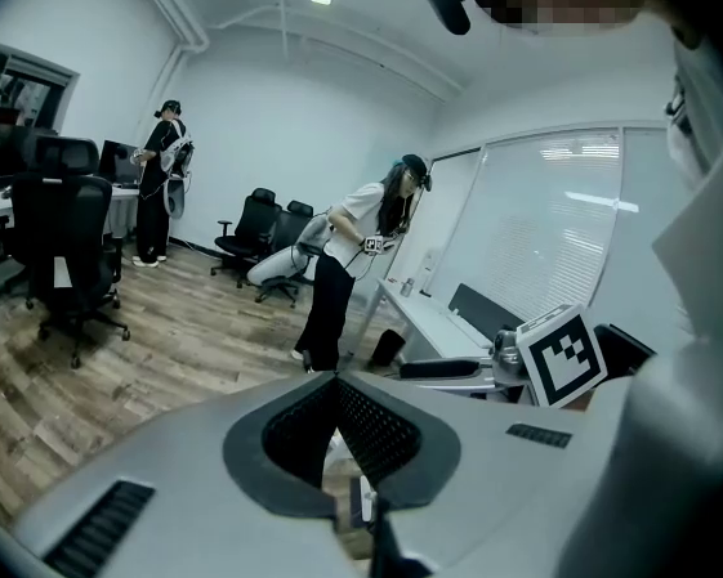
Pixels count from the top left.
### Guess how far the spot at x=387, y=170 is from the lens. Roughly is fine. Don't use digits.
Two hundred forty-three centimetres

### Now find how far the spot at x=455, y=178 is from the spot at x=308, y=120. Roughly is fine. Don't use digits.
One hundred ninety-five centimetres

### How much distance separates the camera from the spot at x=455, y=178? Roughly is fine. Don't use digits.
One hundred ninety-two centimetres

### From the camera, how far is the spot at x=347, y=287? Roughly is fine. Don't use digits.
One hundred seventeen centimetres

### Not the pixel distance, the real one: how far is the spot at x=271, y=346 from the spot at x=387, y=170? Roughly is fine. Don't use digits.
Two hundred fifty-seven centimetres

